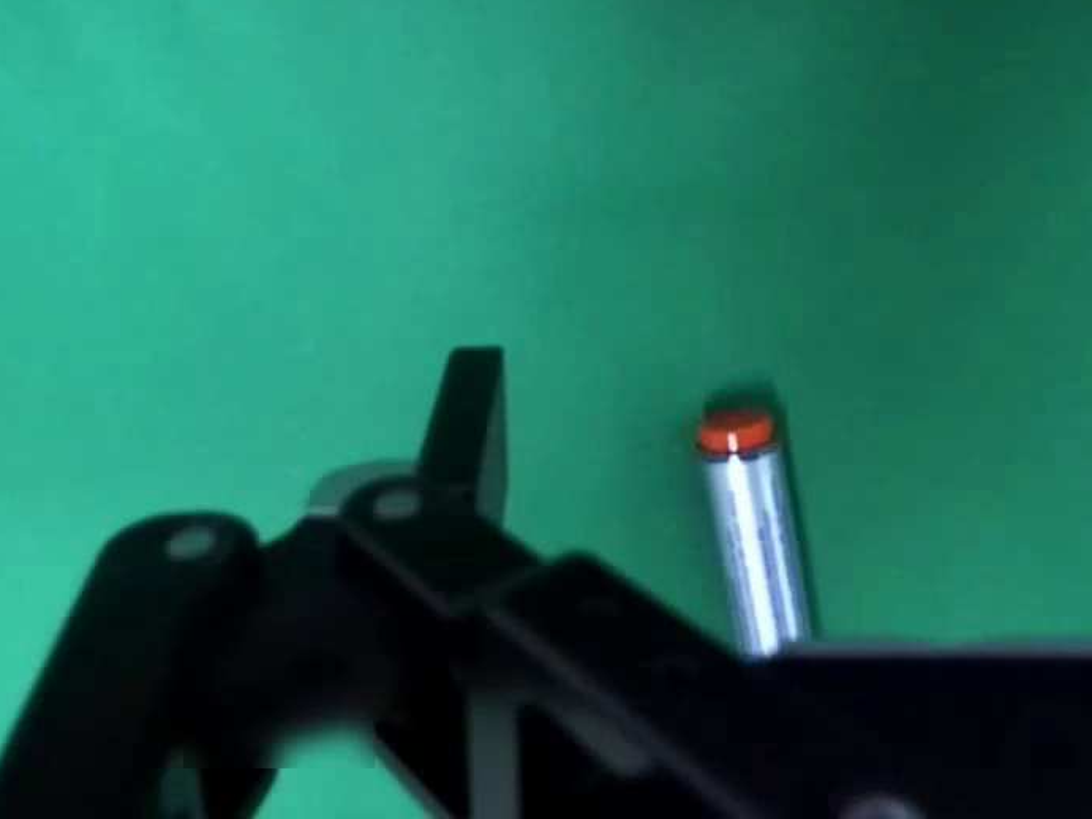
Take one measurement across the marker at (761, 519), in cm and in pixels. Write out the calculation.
Actual size ≈ 1.9 cm
Opposite edges: (715, 528), (796, 514)
Size in pixels = √((796 − 715)² + (528 − 514)²) = 82 px
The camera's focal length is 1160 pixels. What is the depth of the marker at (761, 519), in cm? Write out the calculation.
Distance from the camera = focal length × actual size / size in pixels = 1160 × 1.9 / 82 = 26.9 cm
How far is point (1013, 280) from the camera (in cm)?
27.0
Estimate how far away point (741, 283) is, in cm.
27.0
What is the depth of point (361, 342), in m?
0.274
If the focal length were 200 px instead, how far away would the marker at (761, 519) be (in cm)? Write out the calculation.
Distance from the camera = focal length × actual size / size in pixels = 200 × 1.9 / 82 = 4.6 cm
